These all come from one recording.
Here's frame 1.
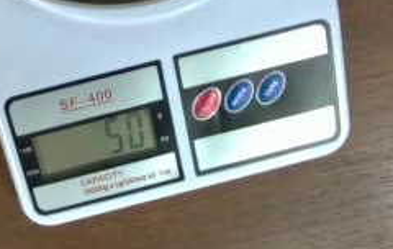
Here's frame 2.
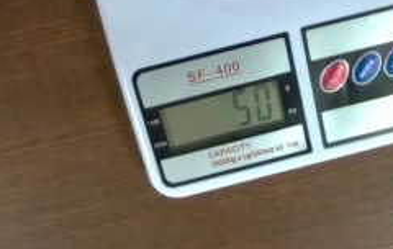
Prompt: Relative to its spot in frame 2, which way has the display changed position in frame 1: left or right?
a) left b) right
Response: a)

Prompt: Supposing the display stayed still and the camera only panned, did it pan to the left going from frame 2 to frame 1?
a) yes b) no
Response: b)

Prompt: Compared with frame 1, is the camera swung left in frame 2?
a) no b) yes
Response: b)

